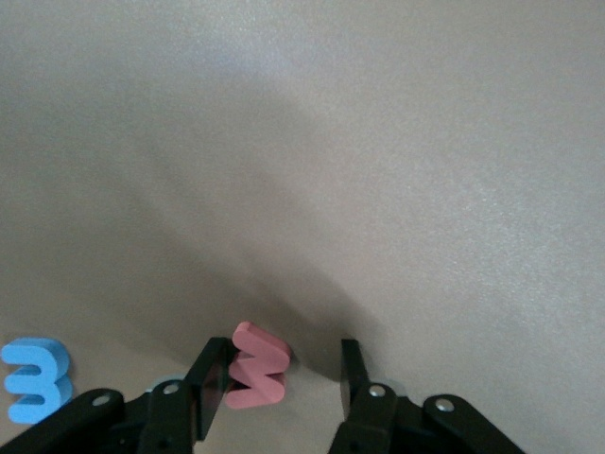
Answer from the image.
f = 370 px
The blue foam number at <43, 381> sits 15.3 centimeters from the camera.
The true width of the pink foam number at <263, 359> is 2.2 centimeters.
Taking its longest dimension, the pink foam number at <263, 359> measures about 3.1 centimeters.
